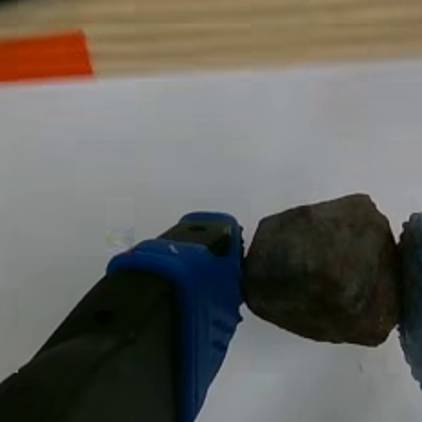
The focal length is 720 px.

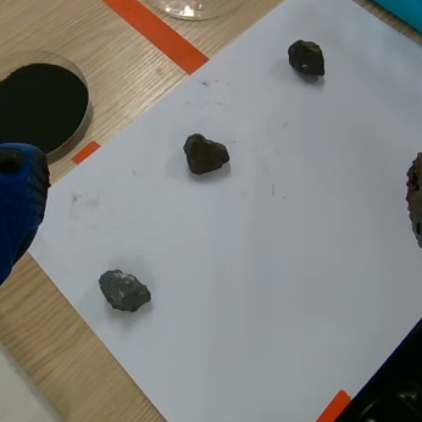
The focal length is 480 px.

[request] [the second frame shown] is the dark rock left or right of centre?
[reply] left
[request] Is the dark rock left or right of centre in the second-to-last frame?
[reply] right
